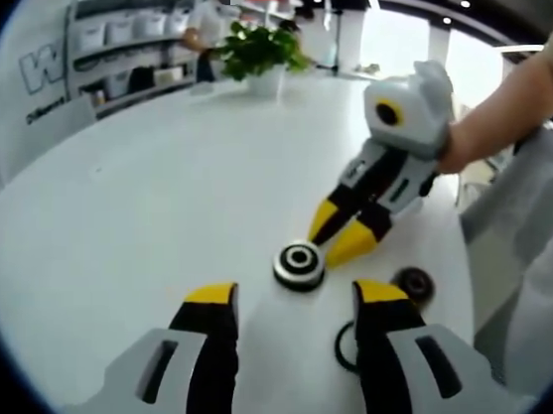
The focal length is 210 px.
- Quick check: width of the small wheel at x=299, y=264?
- 1.5 inches
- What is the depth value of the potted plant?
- 24.5 inches
